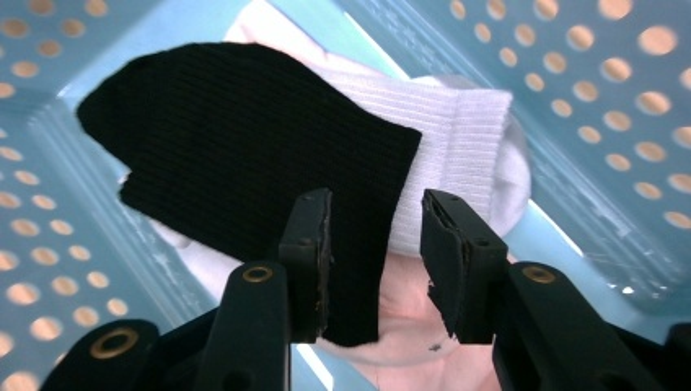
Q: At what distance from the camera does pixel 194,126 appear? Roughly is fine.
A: Estimated at 6 in.
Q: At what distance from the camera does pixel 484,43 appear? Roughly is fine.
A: Estimated at 6 in.
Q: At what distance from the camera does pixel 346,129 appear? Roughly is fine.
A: Estimated at 6 in.
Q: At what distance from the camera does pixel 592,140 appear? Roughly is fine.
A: Estimated at 6 in.
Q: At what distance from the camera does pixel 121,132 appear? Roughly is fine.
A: Estimated at 6 in.
